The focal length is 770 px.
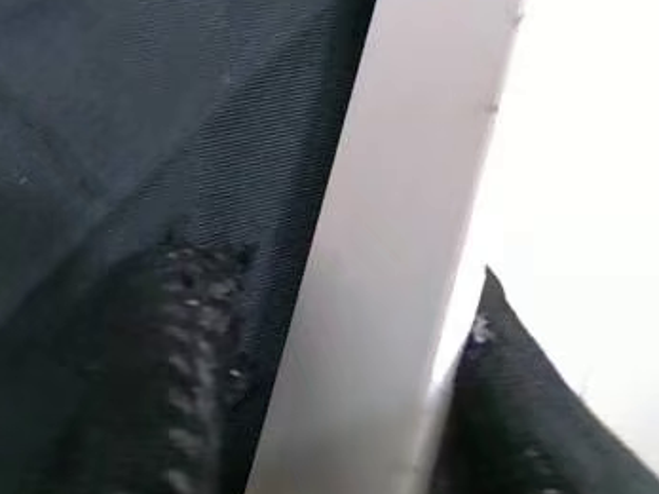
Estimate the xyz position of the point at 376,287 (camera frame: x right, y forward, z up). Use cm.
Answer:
(0.5, 8.2, -0.4)

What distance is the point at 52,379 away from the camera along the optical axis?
9.9cm

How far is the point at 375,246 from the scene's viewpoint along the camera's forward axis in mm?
86

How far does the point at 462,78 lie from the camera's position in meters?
0.081

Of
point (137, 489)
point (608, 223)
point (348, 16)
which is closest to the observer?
point (137, 489)

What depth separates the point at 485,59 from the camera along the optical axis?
0.079m

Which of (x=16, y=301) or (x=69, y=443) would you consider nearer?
(x=69, y=443)

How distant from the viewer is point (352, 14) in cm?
11.4

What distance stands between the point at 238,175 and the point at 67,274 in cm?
2.8

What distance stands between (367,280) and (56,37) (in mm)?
53

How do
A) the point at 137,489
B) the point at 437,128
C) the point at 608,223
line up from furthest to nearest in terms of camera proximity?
the point at 608,223
the point at 437,128
the point at 137,489

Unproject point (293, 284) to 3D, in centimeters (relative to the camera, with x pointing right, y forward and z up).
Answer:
(-0.5, 11.2, -0.5)

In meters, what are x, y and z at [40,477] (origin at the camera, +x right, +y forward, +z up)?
(-0.023, 0.061, -0.019)

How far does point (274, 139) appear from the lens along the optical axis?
11.3cm

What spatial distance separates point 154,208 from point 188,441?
0.160ft

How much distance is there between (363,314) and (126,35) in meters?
0.052

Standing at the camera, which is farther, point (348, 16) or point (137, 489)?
point (348, 16)

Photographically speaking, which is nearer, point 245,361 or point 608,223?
point 245,361

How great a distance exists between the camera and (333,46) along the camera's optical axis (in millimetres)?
113

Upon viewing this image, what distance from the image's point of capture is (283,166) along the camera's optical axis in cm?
11.4

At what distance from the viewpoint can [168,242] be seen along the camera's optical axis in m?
0.103

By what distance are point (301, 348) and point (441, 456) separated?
0.091 ft

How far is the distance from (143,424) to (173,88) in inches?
2.25
